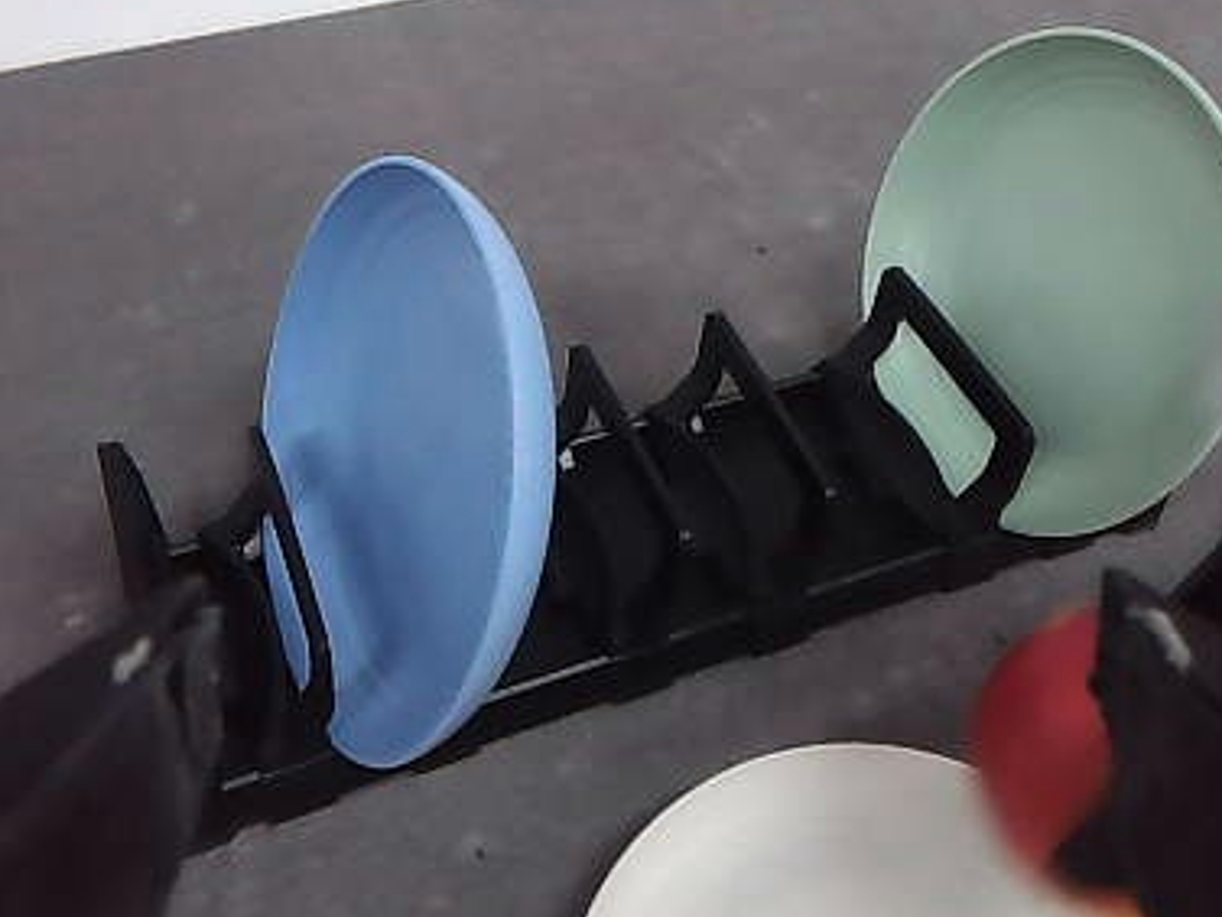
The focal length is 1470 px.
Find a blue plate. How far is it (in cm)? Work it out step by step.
Location: (411, 382)
Edge pixels: (357, 170), (474, 707)
Apparent size = sqrt((474 - 357)^2 + (707 - 170)^2) = 550 px
Physical size: about 19.0 cm
Depth = focal length * physical size / apparent size = 1470 * 19.0 / 550 = 50.8 cm
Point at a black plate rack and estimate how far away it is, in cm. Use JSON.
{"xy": [736, 515], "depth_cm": 57.6}
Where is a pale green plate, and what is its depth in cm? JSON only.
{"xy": [1067, 196], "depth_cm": 60.5}
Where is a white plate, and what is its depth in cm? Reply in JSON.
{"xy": [830, 895], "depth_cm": 48.9}
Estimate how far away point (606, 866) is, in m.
0.499
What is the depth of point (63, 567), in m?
0.572
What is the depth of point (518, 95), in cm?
82.7
